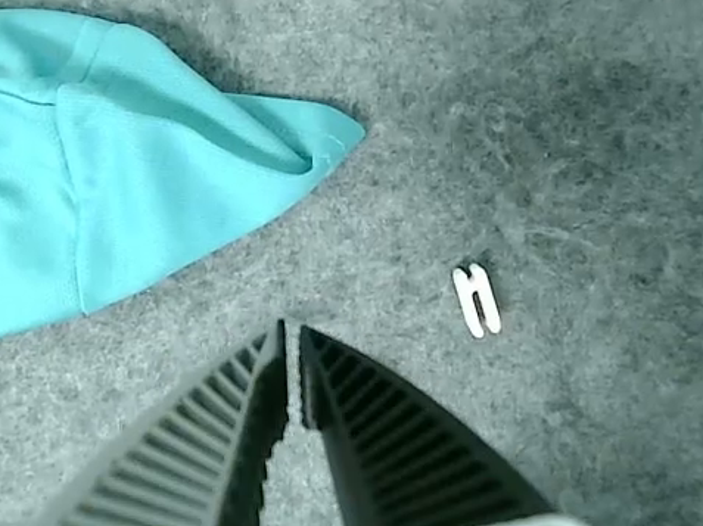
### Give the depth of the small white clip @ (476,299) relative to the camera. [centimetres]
19.9 cm

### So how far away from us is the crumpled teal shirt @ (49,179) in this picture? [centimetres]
19.3 cm

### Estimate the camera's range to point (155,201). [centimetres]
18.7 cm

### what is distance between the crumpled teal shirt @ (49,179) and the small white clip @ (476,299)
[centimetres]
13.1 cm

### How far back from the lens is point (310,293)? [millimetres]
204 mm

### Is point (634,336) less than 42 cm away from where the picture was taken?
yep

